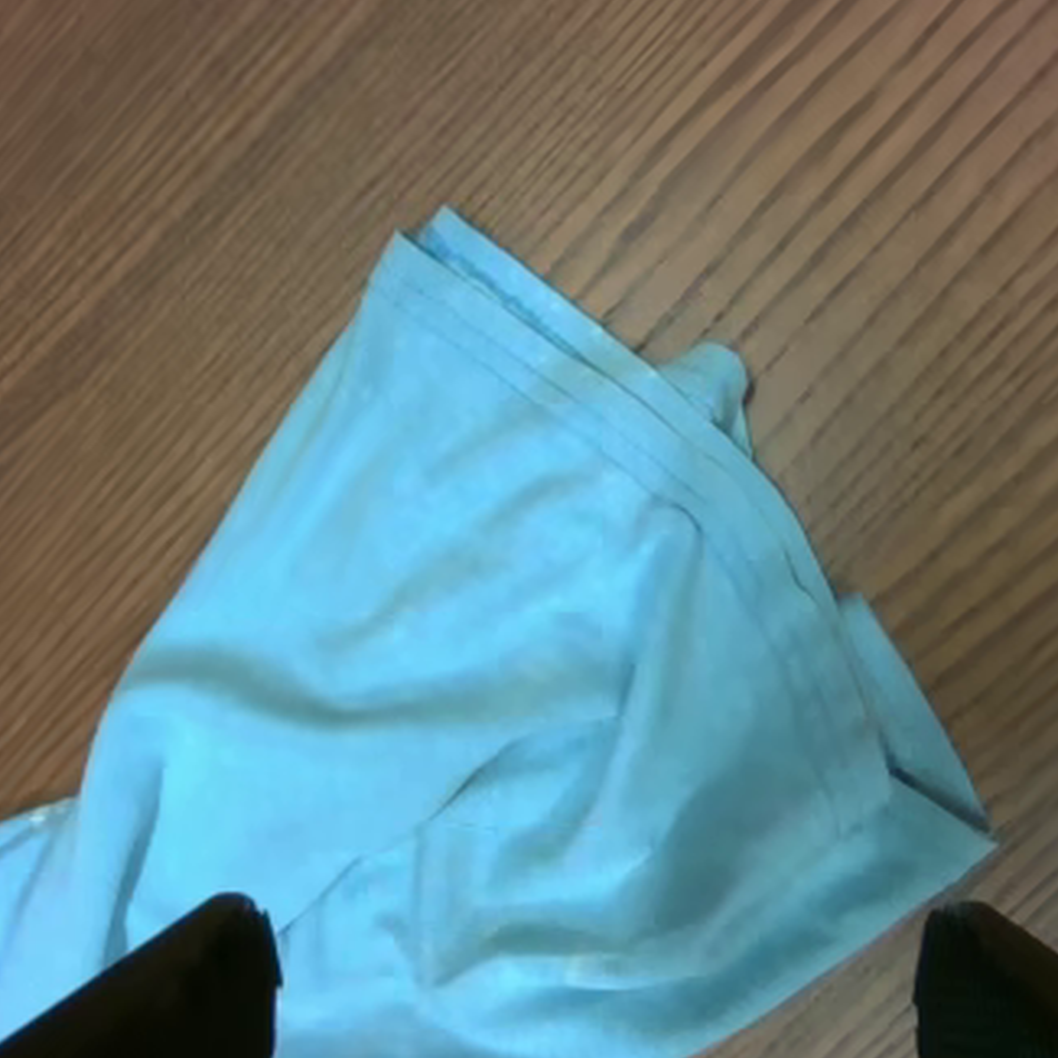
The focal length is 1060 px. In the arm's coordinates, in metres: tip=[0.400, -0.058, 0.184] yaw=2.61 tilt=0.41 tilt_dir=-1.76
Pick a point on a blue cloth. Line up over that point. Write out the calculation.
Blue cloth: at (519, 724)
Going straight down, the gripper lands at: (701, 673)
Offset right in the image ~ -0.050 m
Offset up in the image ~ -0.016 m
Image right, in the arm's axes = (cos(yaw), sin(yaw)) = (cos(2.61), sin(2.61)) = (-0.862, 0.507)
Image up, in the arm's axes = (-sin(yaw), cos(yaw)) = (-0.507, -0.862)
Move = offset right * image right + offset up * image up = -0.050 * (-0.862, 0.507) + (-0.016) * (-0.507, -0.862) = (0.051, -0.012) m
Target = tip + move = (0.400, -0.058) + (0.051, -0.012) = (0.451, -0.070) m
Distance to move = sqrt(0.051**2 + (-0.012)**2) = 0.052 m
Lined up before moving (within 0.02 m)? 0.052 >= 0.02, so no
